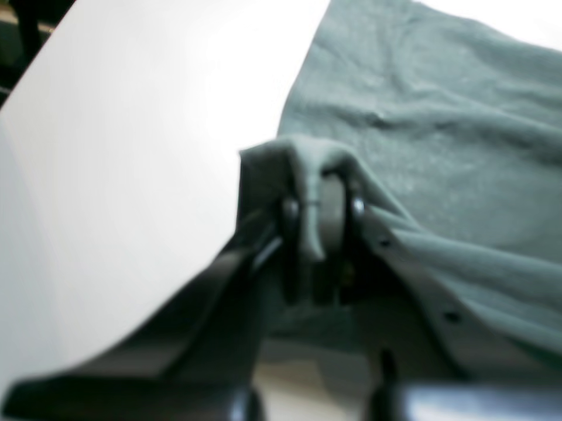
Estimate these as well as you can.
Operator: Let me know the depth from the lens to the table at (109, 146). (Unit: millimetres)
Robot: roughly 250 mm
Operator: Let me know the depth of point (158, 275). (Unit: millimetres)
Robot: roughly 215 mm
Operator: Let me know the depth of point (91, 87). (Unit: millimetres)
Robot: roughly 269 mm
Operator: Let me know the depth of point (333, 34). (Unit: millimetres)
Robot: roughly 276 mm
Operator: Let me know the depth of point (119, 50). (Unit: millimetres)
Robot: roughly 280 mm
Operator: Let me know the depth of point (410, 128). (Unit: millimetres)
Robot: roughly 239 mm
